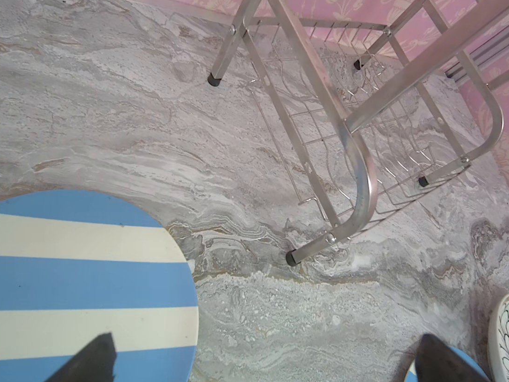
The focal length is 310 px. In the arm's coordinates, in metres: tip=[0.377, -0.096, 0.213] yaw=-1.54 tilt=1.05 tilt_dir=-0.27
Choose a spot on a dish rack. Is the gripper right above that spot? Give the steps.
Dish rack: at (368, 106)
Going straight down, the gripper lands at: (144, 359)
Offset right in the image ≈ 0.100 m
Offset up in the image ≈ 0.147 m
Image right, in the arm's axes = (cos(yaw), sin(yaw)) = (cos(-1.54), sin(-1.54)) = (0.031, -1.000)
Image up, in the arm's axes = (-sin(yaw), cos(yaw)) = (1.000, 0.031)
Move = offset right × image right + offset up × image up = 0.100 × (0.031, -1.000) + 0.147 × (1.000, 0.031) = (0.150, -0.095) m
Goal = tip + move = (0.377, -0.096) + (0.150, -0.095) = (0.527, -0.191) m
Distance to move = √(0.150² + (-0.095)²) = 0.178 m
Lined up (within 0.02 m)? 0.178 ≥ 0.02, so no
